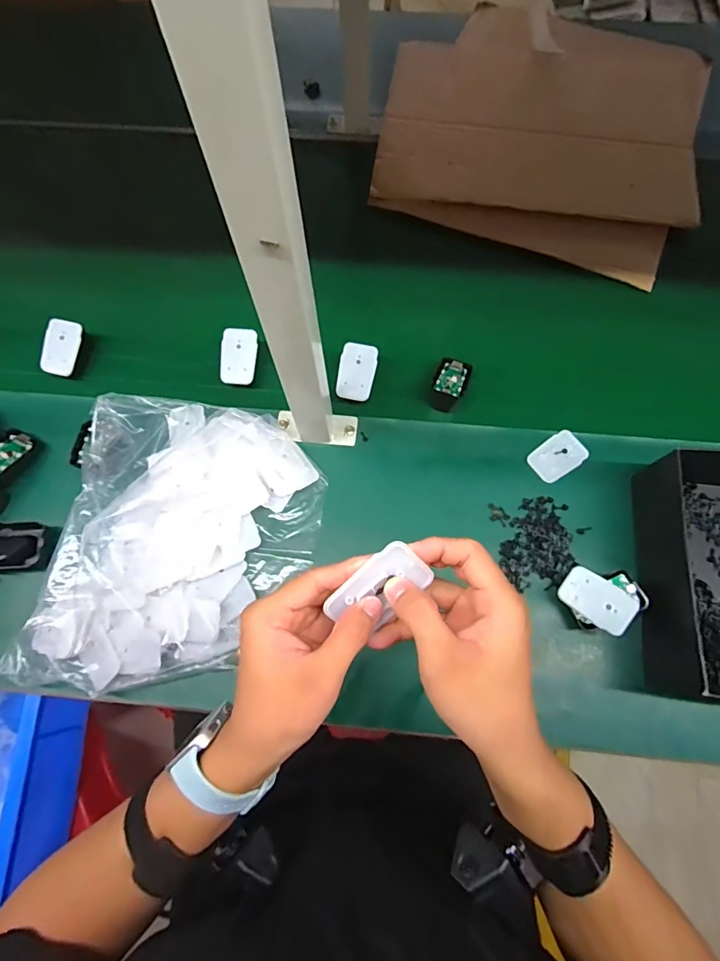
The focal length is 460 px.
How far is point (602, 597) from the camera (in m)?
0.46
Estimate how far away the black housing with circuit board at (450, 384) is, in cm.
57.7
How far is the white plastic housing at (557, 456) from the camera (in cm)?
54.4
